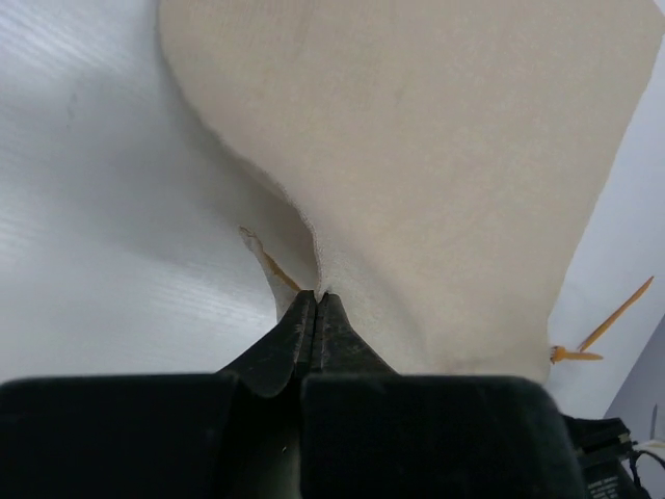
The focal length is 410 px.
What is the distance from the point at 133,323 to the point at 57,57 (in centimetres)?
15.2

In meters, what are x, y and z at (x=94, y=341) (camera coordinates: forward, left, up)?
(0.247, 0.148, -0.053)

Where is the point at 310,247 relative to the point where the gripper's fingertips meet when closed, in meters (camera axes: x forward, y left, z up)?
(0.152, 0.013, 0.022)

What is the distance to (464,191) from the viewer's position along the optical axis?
0.359 metres

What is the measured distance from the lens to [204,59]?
226mm

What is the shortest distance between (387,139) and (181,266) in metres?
0.171

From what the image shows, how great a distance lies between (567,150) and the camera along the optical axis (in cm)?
41.2

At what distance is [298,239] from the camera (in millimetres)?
295

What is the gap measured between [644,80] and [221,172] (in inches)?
18.37

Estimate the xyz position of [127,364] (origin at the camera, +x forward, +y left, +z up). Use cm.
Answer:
(26.2, 13.5, -7.1)

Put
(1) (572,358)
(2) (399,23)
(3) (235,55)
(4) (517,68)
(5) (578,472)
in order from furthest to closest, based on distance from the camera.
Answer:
(1) (572,358)
(4) (517,68)
(2) (399,23)
(3) (235,55)
(5) (578,472)

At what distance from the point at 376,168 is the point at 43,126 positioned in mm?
206

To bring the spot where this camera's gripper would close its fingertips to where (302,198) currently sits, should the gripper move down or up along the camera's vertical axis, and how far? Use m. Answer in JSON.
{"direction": "up", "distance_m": 0.056}

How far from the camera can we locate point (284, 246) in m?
0.291

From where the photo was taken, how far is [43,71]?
0.194 m

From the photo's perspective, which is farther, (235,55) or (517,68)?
(517,68)

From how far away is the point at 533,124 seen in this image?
0.373 metres

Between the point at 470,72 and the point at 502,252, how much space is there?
183 mm

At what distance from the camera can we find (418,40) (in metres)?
0.285

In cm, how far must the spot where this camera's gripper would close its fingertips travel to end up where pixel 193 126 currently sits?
14.7

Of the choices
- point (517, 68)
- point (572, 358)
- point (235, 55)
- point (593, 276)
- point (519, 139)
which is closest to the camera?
point (235, 55)

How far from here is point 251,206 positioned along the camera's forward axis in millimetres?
269

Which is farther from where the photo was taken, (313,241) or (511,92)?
(511,92)

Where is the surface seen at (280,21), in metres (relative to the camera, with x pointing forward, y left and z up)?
(0.238, 0.033, 0.138)

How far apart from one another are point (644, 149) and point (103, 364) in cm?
60.3

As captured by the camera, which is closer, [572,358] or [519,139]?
[519,139]

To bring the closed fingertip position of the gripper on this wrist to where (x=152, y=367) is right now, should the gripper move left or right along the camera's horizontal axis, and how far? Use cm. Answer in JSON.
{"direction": "left", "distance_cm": 3.1}
